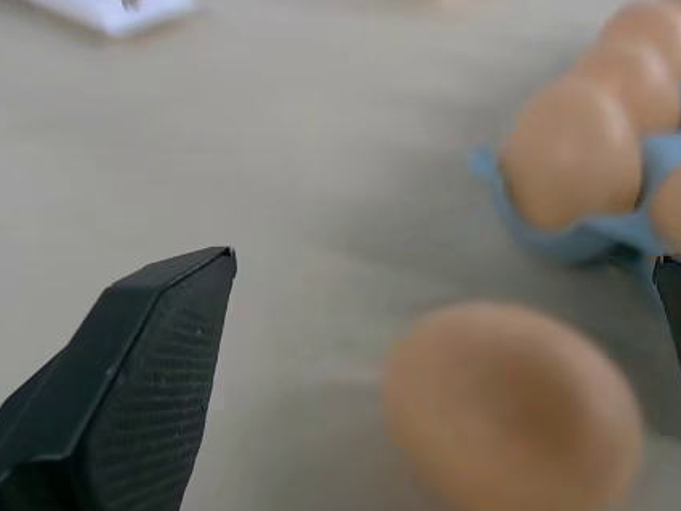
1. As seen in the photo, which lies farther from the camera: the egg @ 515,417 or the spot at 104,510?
The egg @ 515,417
